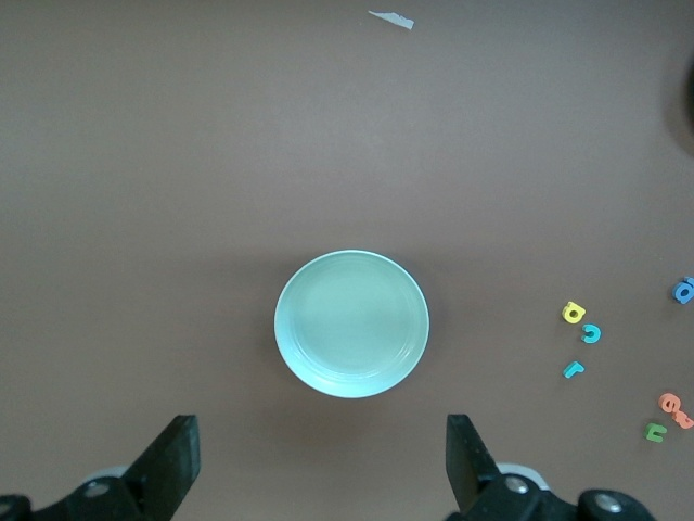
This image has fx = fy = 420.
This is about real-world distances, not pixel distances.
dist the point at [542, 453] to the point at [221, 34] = 70.1 cm
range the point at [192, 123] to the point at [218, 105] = 3.9 cm
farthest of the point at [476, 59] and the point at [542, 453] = The point at [542, 453]
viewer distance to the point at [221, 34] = 49.9 cm
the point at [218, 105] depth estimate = 51.3 cm
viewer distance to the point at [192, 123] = 51.7 cm
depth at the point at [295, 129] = 51.8 cm
